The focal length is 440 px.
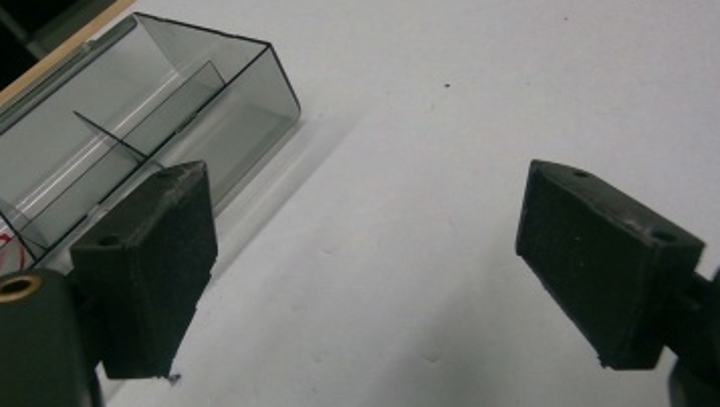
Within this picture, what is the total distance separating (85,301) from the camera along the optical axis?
0.230ft

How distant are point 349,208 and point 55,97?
0.580 ft

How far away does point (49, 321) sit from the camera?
2.34 inches

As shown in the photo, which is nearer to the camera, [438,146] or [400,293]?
[400,293]

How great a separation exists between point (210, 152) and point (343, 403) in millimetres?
107

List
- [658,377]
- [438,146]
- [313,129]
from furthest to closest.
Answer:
1. [313,129]
2. [438,146]
3. [658,377]

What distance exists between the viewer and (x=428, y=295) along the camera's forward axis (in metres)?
0.139

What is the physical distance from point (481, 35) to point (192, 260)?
0.174 meters

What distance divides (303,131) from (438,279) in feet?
0.330

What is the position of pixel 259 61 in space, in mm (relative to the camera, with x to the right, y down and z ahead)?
(-39, -55, 170)

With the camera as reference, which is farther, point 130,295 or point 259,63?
point 259,63

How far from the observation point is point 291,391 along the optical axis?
0.436 feet

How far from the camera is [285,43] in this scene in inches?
10.19

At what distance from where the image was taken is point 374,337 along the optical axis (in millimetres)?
136

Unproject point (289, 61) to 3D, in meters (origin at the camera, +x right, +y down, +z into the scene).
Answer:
(-0.040, -0.079, 0.246)

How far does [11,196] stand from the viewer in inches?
8.88

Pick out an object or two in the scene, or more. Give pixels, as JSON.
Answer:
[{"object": "box", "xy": [120, 127]}]

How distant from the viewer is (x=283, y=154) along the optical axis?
0.656 feet
